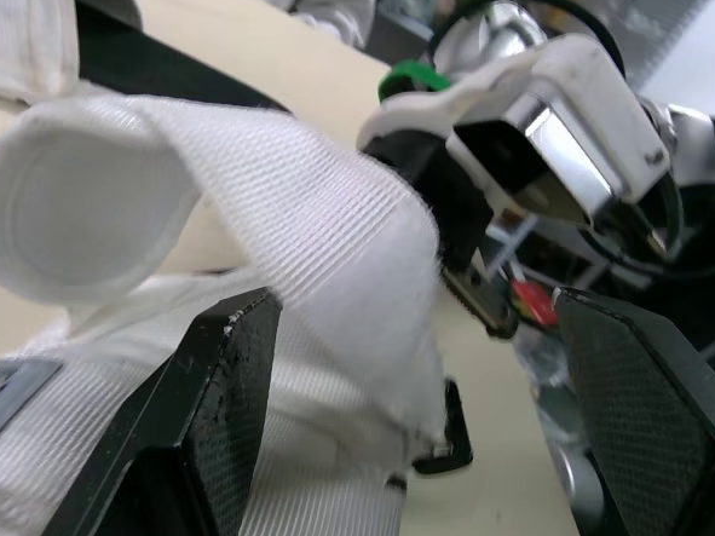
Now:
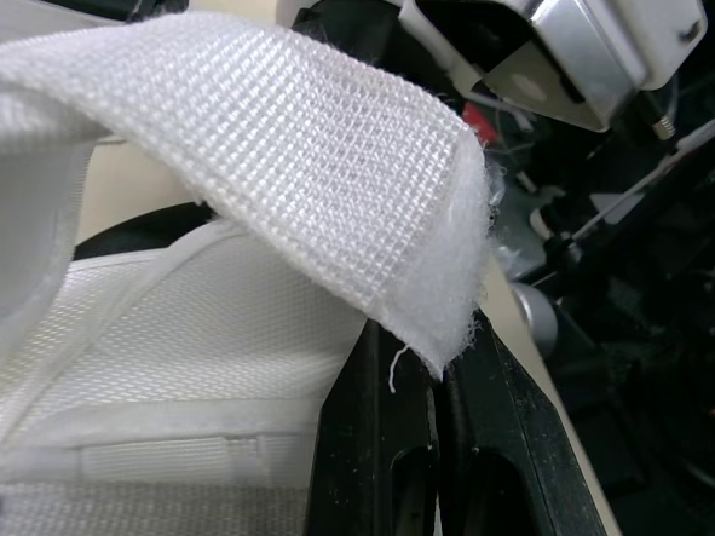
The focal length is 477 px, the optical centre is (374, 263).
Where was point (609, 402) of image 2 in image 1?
out of view
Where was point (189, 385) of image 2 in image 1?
hidden
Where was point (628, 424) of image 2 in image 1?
out of view
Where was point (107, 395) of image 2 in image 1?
hidden
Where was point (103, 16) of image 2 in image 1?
hidden
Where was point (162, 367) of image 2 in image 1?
hidden
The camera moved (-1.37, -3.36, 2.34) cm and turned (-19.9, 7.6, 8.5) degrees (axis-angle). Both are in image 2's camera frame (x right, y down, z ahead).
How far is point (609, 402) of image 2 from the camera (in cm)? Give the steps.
Same point in image 1: out of view, so can't triangulate
Estimated depth ≈ 32.9 cm
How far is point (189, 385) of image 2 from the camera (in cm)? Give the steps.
Same point in image 1: hidden, so can't triangulate
Estimated depth ≈ 9.6 cm
